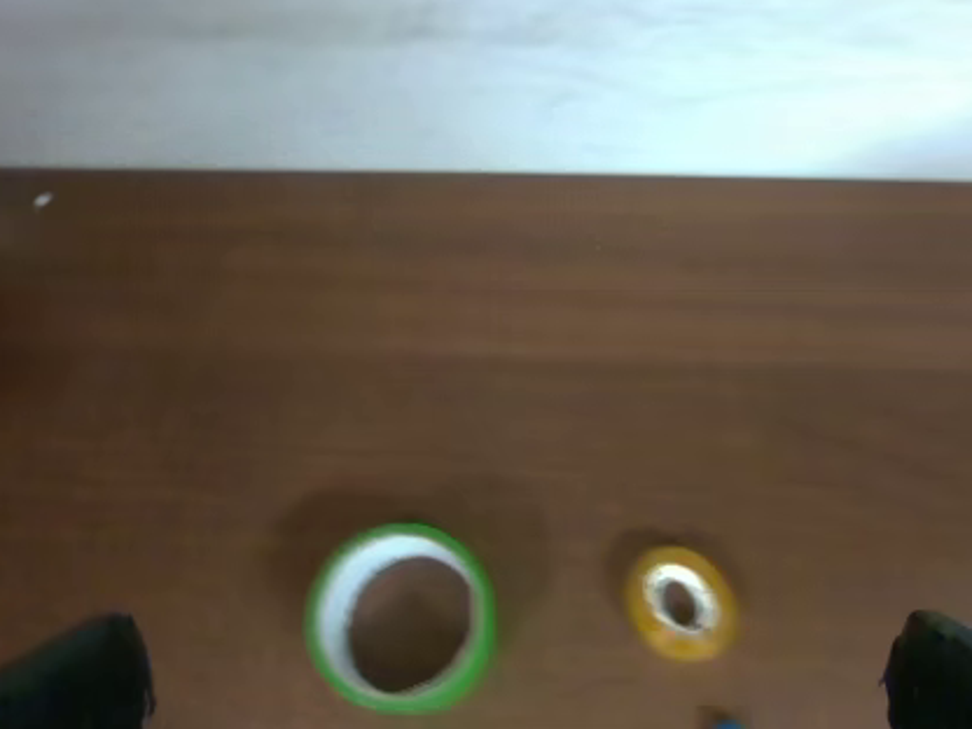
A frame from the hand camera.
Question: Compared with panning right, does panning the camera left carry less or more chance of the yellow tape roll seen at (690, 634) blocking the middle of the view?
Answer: Less

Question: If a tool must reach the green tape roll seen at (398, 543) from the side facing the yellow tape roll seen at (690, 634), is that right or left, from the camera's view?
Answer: Right

